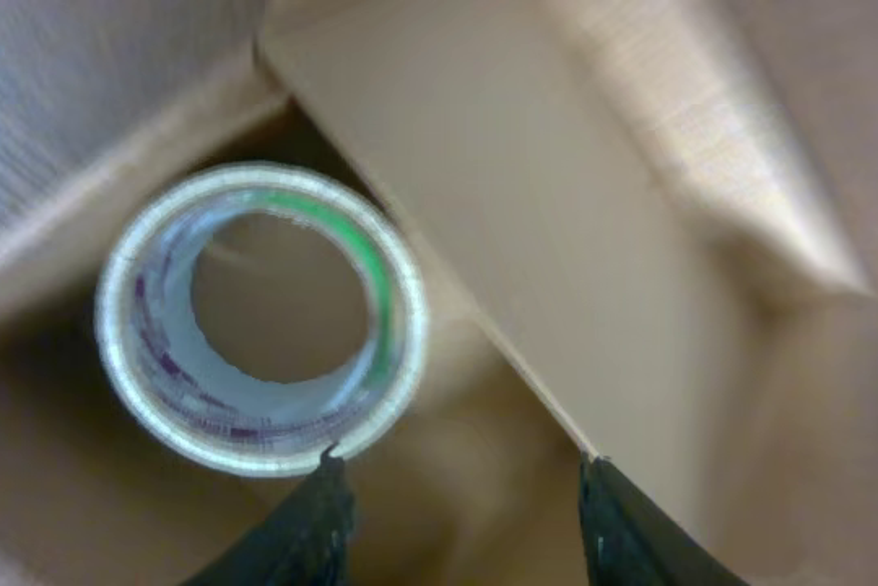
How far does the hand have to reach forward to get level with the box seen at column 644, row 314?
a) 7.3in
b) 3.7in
b
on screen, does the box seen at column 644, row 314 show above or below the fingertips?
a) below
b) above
b
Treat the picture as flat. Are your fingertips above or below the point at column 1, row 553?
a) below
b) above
b
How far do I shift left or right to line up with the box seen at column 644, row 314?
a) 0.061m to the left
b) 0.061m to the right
b
